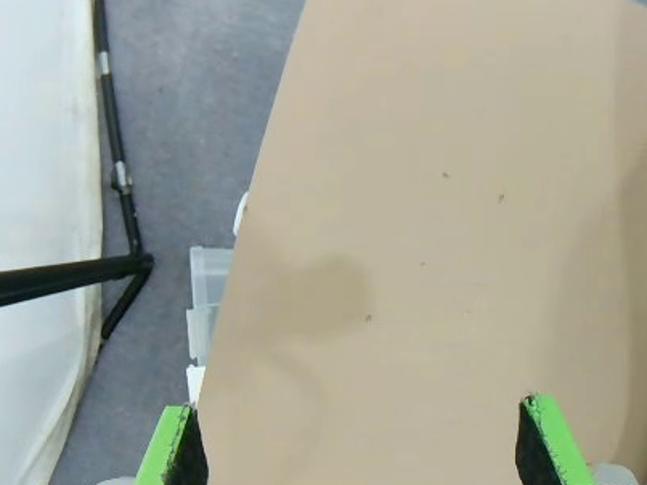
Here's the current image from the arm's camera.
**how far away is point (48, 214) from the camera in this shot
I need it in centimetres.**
98.9 centimetres

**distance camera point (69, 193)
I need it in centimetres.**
107.4 centimetres

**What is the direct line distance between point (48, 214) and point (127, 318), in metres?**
0.288 metres

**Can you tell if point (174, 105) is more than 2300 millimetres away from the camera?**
no

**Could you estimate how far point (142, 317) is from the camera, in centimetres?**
116.5 centimetres

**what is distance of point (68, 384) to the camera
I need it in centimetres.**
107.4 centimetres

